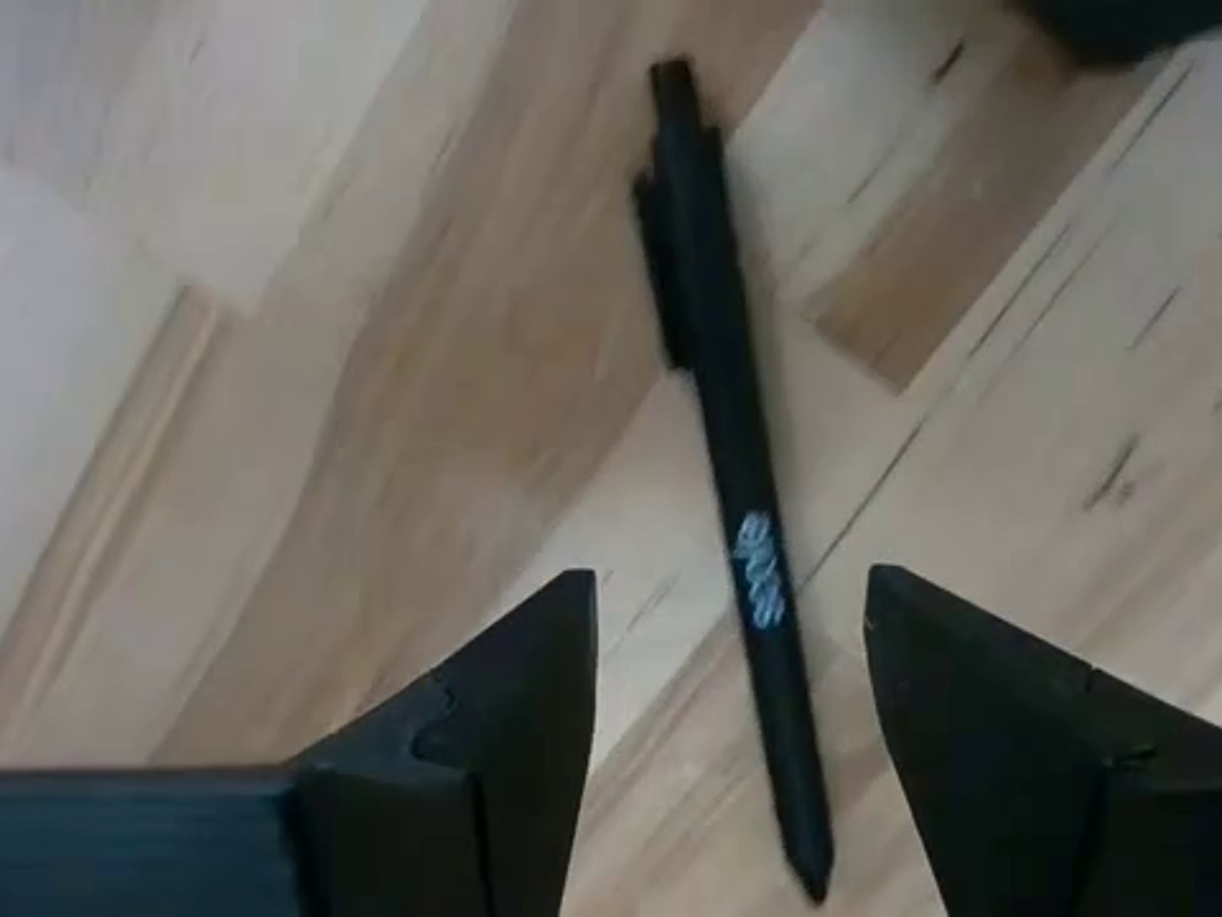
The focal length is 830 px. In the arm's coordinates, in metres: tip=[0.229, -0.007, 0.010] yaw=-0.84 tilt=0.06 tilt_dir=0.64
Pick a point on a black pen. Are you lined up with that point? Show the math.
Black pen: at (737, 497)
Going straight down, the gripper lands at: (734, 548)
Error right in the image ≈ 0.000 m
Error up in the image ≈ 0.008 m
Image right, in the arm's axes = (cos(yaw), sin(yaw)) = (cos(-0.84), sin(-0.84)) = (0.667, -0.745)
Image up, in the arm's axes = (-sin(yaw), cos(yaw)) = (0.745, 0.667)
Move = error right × image right + error up × image up = 0.000 × (0.667, -0.745) + 0.008 × (0.745, 0.667) = (0.006, 0.005) m
Goal = tip + move = (0.229, -0.007) + (0.006, 0.005) = (0.235, -0.002) m
Distance to move = √(0.006² + 0.005²) = 0.008 m
Lined up (within 0.02 m)? 0.008 < 0.02, so yes
